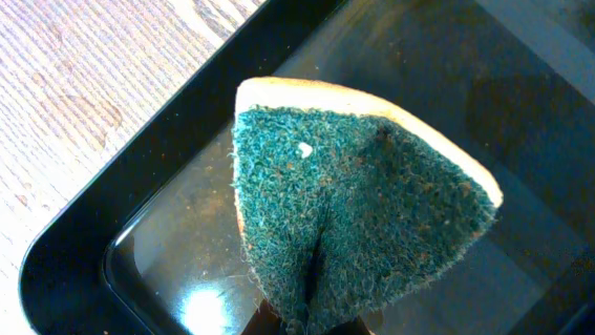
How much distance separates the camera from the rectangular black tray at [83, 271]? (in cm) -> 14.4 centimetres
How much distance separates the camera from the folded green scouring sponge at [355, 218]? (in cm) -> 7.0 centimetres
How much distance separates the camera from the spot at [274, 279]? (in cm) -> 6.8 centimetres
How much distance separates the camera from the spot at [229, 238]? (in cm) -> 15.6 centimetres
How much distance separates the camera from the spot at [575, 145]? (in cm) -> 15.0 centimetres
